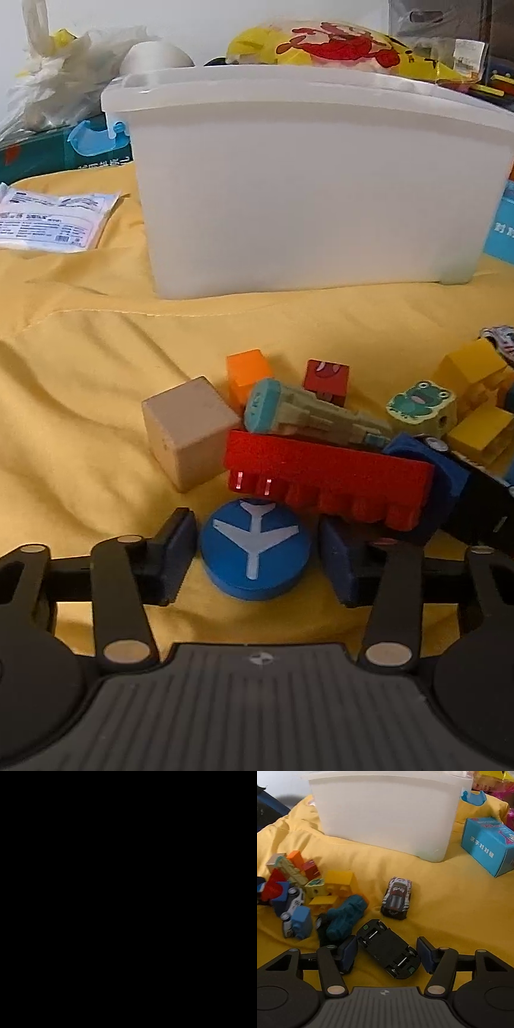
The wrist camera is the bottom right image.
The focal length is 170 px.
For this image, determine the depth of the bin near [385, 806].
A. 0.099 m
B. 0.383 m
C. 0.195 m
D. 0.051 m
C. 0.195 m
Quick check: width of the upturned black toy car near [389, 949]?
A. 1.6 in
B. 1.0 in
B. 1.0 in
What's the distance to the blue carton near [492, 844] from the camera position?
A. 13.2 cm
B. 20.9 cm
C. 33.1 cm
B. 20.9 cm
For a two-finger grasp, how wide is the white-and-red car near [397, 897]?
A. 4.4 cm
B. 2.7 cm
B. 2.7 cm
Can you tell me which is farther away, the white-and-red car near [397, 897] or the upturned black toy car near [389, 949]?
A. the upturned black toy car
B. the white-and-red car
B. the white-and-red car
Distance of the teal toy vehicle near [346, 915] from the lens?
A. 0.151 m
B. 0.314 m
A. 0.151 m
